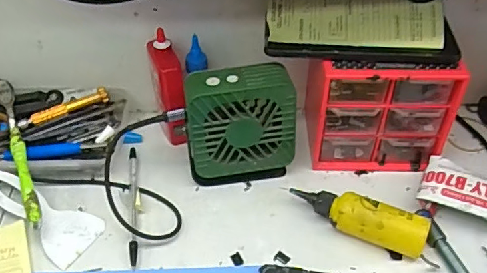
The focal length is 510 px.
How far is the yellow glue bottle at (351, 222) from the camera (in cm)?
45.0
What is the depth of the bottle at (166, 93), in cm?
51.2
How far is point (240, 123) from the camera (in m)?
0.46
